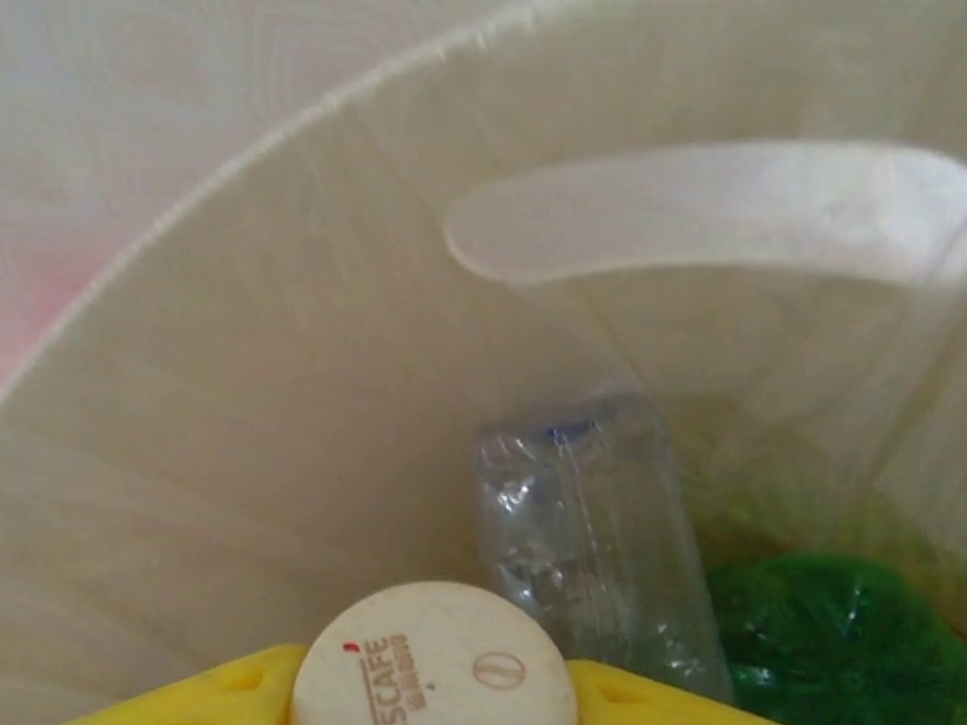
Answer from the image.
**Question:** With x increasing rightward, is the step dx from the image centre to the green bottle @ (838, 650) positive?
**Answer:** yes

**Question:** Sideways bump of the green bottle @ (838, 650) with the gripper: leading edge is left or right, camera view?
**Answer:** right

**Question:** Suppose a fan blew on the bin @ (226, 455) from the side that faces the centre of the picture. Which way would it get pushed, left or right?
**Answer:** left

